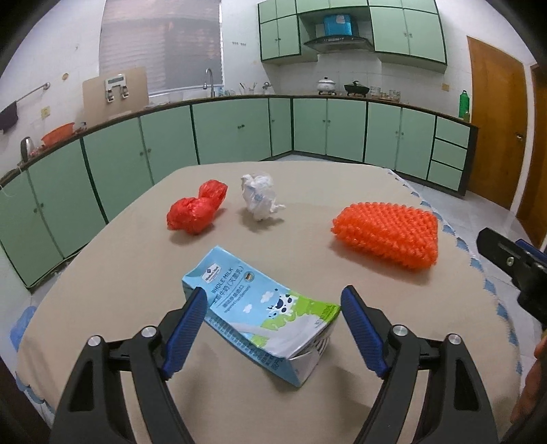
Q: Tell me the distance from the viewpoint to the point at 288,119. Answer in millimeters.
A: 2214mm
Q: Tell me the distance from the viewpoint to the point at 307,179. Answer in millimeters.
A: 383mm
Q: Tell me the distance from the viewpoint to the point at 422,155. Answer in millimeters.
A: 1537mm
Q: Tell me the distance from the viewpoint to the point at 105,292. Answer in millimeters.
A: 167mm
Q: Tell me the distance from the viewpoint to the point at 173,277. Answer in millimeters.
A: 189mm
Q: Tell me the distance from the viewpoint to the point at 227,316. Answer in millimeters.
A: 126mm
